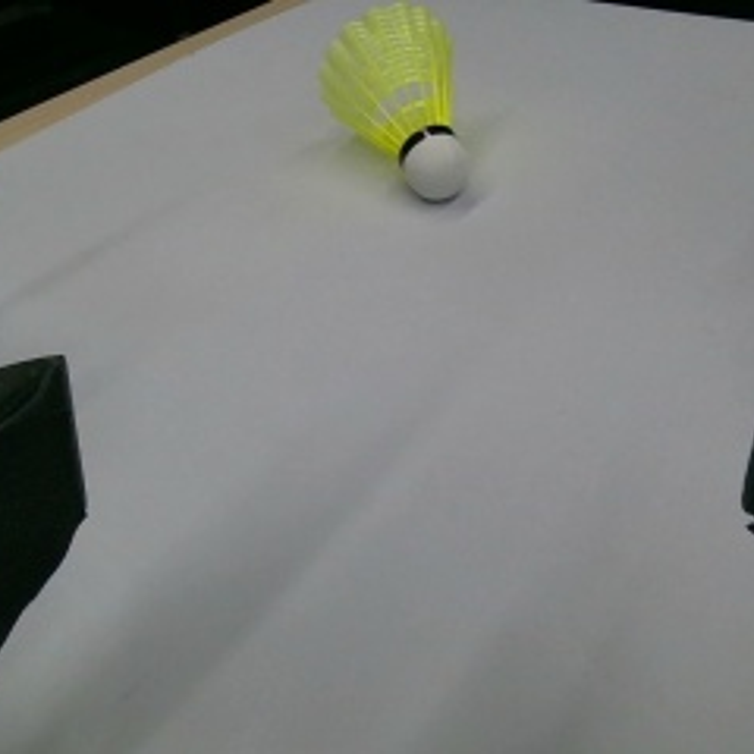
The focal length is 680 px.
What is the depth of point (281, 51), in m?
0.43
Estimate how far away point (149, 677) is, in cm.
15.9
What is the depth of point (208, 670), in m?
0.16
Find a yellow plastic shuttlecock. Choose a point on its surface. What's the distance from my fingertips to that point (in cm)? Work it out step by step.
Where the fingertips would meet: at (425, 422), depth ≈ 11.4 cm
Yellow plastic shuttlecock: at (387, 54), depth ≈ 29.2 cm
Ahead = object depth − fingertip depth = 29.2 − 11.4 = 17.8 cm
Right of the fingertips ≈ -0.1 cm
Down from the fingertips ≈ -14.6 cm
Total distance = √(ahead² + right² + down²) = √(17.8² + (-0.1)² + (-14.6)²) = 23.0 cm
